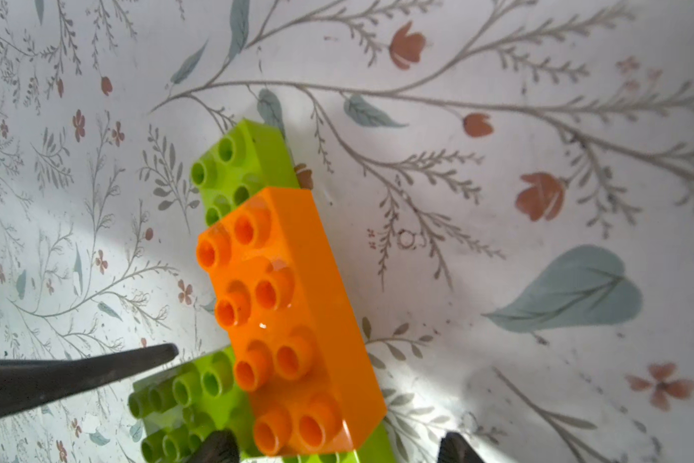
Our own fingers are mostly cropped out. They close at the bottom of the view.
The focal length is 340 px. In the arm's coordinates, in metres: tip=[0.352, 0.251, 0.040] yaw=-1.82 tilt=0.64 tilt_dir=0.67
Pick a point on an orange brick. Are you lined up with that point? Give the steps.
Orange brick: pixel (302, 369)
Spot straight below the gripper: (342, 450)
Gap right in the image ≈ -0.005 m
Gap up in the image ≈ 0.025 m
Image right, in the arm's axes = (cos(yaw), sin(yaw)) = (cos(-1.82), sin(-1.82)) = (-0.247, -0.969)
Image up, in the arm's axes = (-sin(yaw), cos(yaw)) = (0.969, -0.247)
Move = gap right × image right + gap up × image up = -0.005 × (-0.247, -0.969) + 0.025 × (0.969, -0.247) = (0.025, -0.001) m
New position = tip + move = (0.352, 0.251) + (0.025, -0.001) = (0.377, 0.250) m
Length of the move = √(0.025² + (-0.001)²) = 0.025 m
Lined up (within 0.02 m)? 0.025 ≥ 0.02, so no
